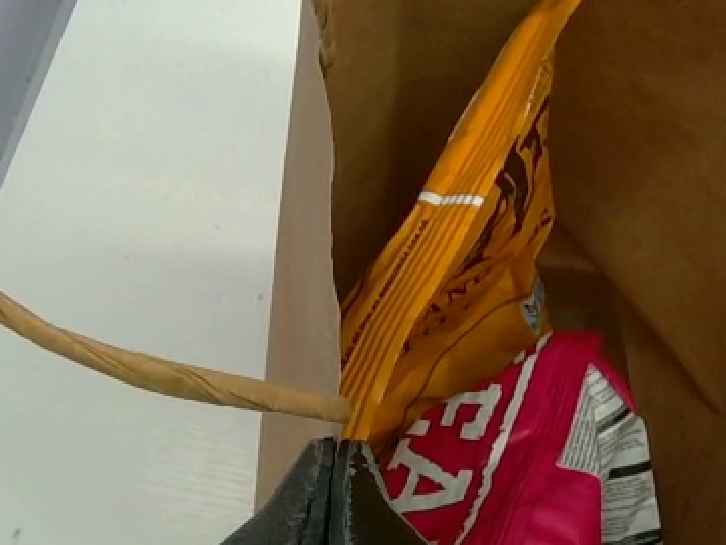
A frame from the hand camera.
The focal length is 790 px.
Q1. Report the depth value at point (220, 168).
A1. 0.503 m

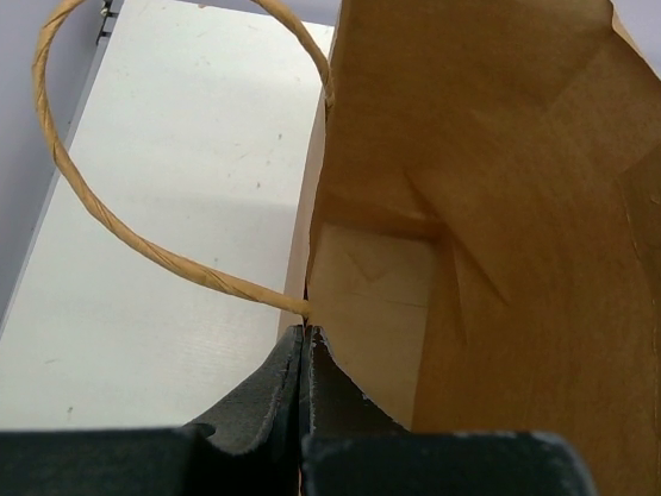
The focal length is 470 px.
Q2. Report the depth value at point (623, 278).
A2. 0.228 m

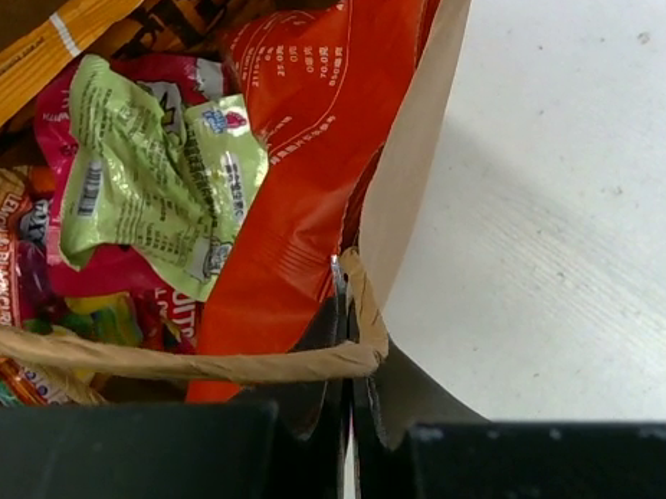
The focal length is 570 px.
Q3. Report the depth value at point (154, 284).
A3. 0.246 m

